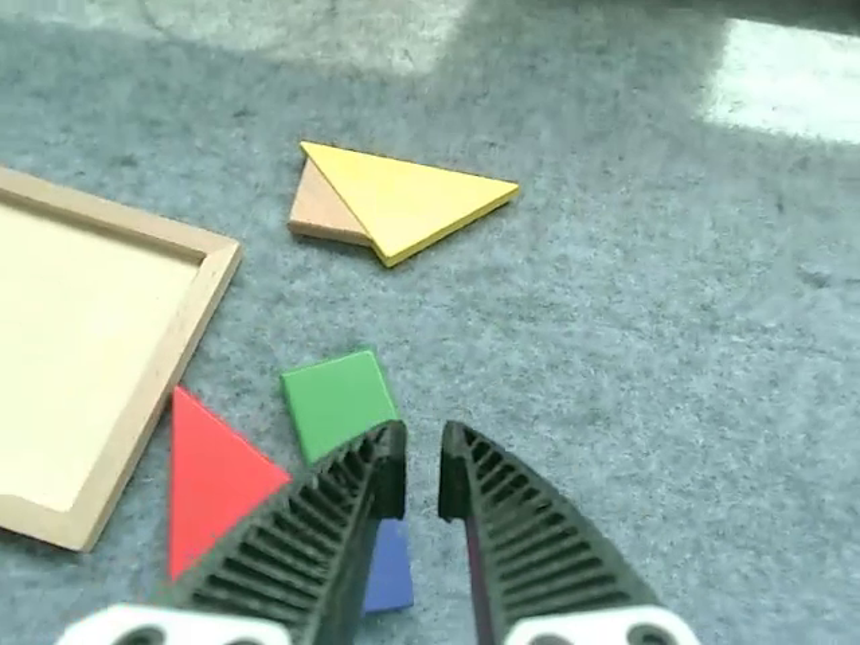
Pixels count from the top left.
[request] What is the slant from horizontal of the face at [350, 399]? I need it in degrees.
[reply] 2
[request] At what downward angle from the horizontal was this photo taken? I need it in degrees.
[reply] 65
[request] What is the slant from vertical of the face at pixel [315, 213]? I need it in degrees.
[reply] 89
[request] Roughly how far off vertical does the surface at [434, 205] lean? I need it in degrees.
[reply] 89
